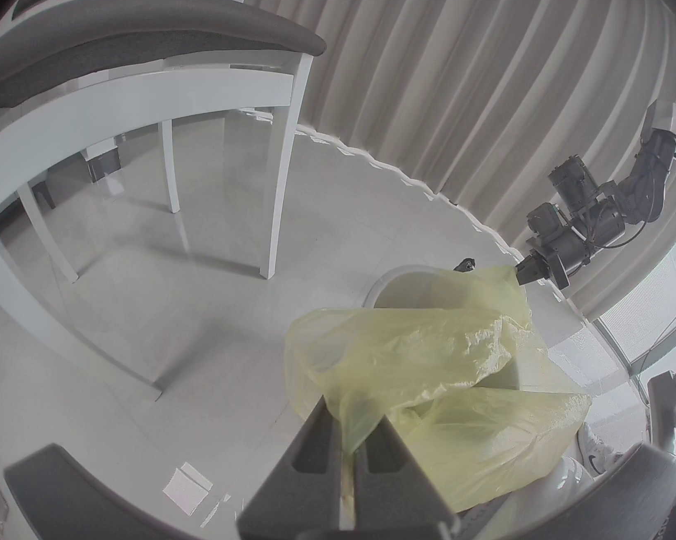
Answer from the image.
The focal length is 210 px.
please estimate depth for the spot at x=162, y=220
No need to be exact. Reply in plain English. The spot at x=162, y=220 lies at roughly 19 inches from the camera.
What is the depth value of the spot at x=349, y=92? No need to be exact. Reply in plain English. The spot at x=349, y=92 sits 44 inches from the camera.
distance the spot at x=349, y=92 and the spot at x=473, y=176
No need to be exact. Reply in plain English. A string stretched from the spot at x=349, y=92 to the spot at x=473, y=176 would measure 36 inches.
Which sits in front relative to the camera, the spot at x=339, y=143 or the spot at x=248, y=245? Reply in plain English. The nearer to the camera, of the spot at x=339, y=143 and the spot at x=248, y=245, is the spot at x=248, y=245.
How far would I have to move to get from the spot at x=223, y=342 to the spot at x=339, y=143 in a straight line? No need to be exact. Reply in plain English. The distance separating the spot at x=223, y=342 and the spot at x=339, y=143 is roughly 55 inches.
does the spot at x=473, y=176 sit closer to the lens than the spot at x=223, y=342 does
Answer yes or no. No
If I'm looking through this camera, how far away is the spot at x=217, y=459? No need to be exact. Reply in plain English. The estimated depth of the spot at x=217, y=459 from the camera is 9 inches.
